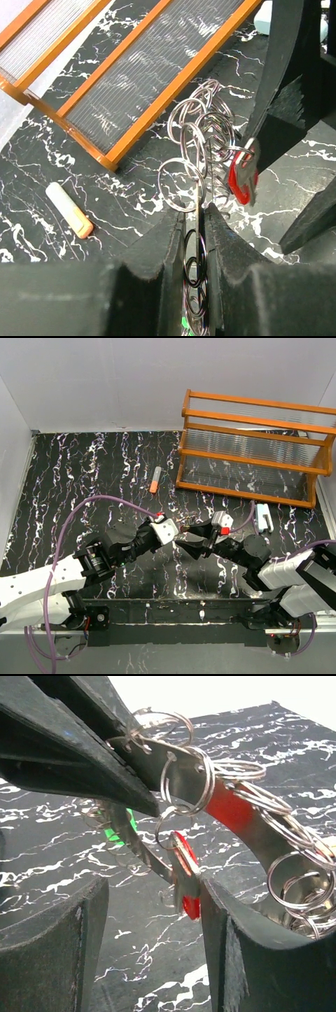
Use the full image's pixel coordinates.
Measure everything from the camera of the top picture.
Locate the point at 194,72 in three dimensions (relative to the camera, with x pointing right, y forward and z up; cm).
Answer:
(3.9, 43.6, 13.9)

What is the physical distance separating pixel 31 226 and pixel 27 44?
258 mm

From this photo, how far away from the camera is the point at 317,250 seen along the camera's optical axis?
0.909 ft

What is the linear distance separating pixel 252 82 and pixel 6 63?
31.8 centimetres

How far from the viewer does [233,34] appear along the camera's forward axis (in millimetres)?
463

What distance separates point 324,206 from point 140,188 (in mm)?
300

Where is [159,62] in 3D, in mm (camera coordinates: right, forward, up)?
(-13, 505, 175)

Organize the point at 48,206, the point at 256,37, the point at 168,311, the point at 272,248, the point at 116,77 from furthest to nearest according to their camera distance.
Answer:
the point at 116,77, the point at 48,206, the point at 256,37, the point at 272,248, the point at 168,311

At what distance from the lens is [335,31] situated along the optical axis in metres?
0.143

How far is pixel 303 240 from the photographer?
0.478 feet

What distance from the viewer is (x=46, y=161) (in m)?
0.531

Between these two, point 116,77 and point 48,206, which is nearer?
point 48,206

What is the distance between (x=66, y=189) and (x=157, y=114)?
18.1cm

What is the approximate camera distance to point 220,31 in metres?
0.443

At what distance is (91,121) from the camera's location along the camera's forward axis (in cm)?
50.9

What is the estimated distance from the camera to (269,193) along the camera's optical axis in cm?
32.4

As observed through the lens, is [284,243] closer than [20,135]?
Yes
